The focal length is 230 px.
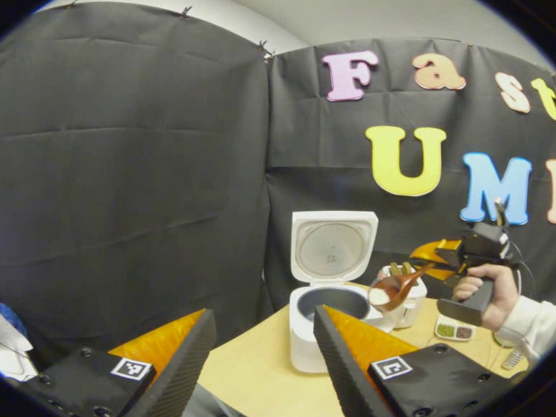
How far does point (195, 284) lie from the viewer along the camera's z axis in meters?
0.876

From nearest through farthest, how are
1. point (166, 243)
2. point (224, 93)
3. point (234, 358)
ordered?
point (234, 358) < point (166, 243) < point (224, 93)

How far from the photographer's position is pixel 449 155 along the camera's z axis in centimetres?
75.1

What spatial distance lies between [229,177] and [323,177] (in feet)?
1.489

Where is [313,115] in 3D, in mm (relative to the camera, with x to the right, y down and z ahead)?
(196, -559, 1102)

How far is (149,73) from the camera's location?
0.640 meters

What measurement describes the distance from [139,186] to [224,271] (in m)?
0.583

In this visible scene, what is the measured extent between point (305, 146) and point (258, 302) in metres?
1.011

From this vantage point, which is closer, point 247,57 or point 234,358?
point 234,358

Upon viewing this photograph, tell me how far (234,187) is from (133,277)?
0.638 metres

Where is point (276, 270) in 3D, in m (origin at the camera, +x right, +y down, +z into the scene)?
(-0.008, 0.407, 1.271)

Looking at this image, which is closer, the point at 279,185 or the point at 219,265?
the point at 219,265

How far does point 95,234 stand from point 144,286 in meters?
0.286

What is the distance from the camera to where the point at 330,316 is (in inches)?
5.08

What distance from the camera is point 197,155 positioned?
87.4cm

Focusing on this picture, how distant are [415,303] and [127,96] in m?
1.276

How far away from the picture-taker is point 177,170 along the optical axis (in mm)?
809

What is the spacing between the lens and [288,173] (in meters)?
1.196

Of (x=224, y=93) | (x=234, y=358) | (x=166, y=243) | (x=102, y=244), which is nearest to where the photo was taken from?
(x=234, y=358)

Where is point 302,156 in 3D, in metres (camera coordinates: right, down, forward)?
(0.130, -0.307, 1.151)

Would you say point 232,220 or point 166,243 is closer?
point 166,243

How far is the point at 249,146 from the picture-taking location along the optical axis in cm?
111.9

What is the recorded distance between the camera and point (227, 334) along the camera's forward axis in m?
1.006
